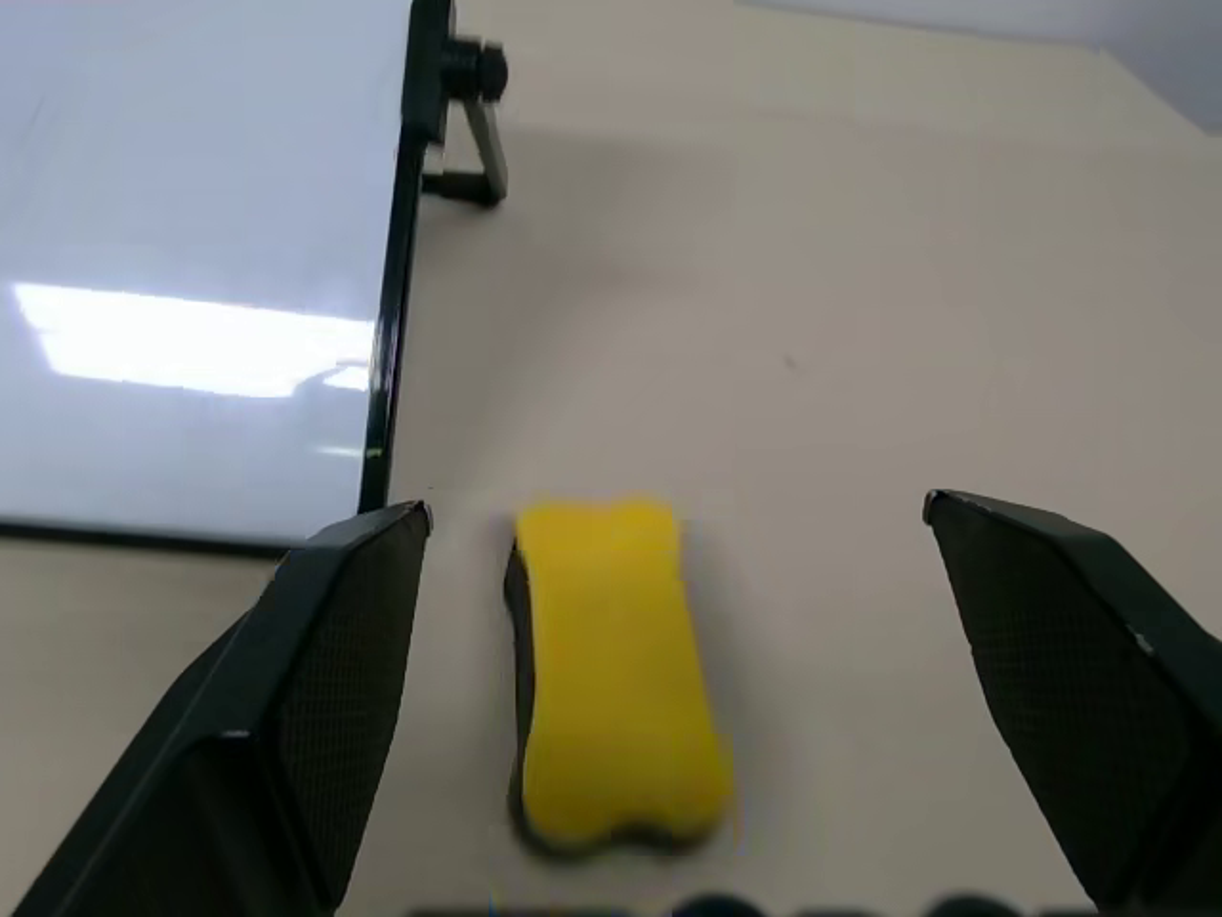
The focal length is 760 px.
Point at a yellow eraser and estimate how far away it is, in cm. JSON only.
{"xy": [611, 669], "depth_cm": 15.1}
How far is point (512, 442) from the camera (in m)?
0.194
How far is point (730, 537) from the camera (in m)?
0.184
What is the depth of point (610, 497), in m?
0.187
